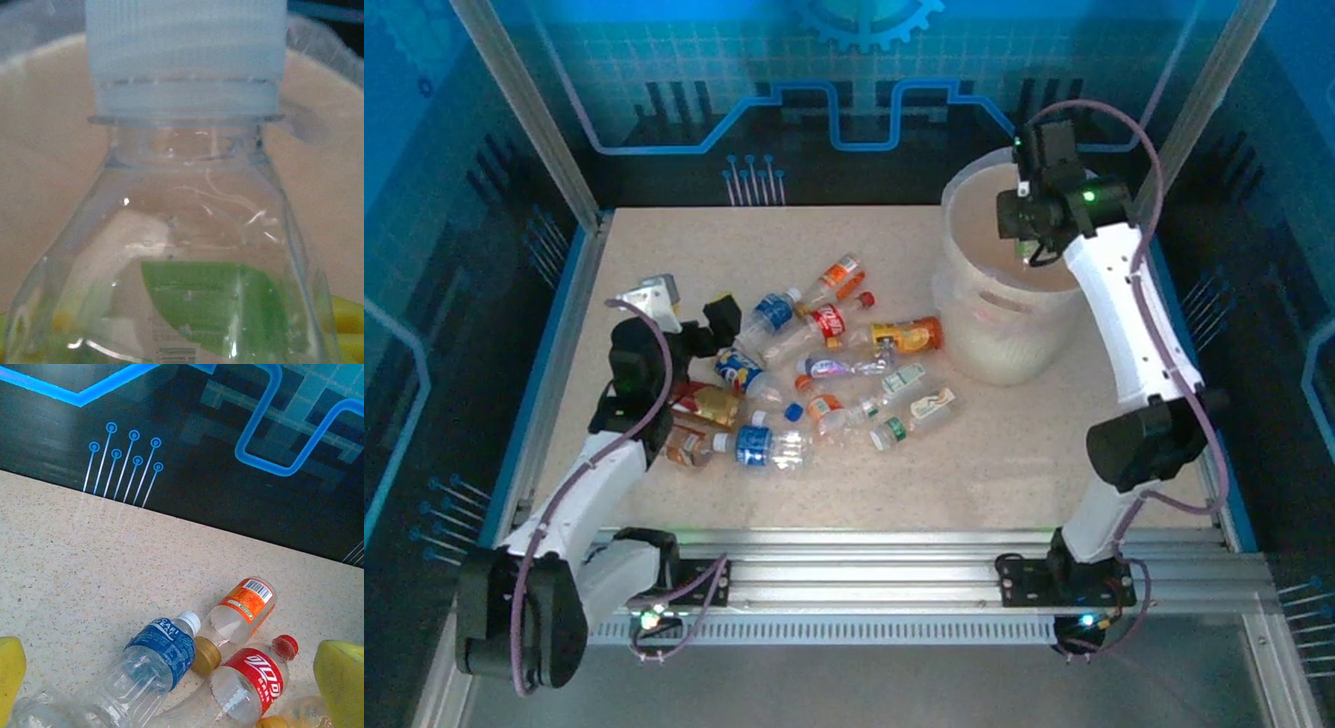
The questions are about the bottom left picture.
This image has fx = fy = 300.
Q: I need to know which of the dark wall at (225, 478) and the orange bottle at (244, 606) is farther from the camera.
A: the dark wall
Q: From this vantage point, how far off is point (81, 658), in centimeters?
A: 30.0 cm
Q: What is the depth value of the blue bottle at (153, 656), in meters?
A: 0.268 m
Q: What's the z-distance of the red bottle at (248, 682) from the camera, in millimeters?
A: 290 mm
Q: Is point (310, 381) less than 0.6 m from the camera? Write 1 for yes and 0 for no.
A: 1
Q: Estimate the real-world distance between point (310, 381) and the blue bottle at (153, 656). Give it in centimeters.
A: 44.5 cm
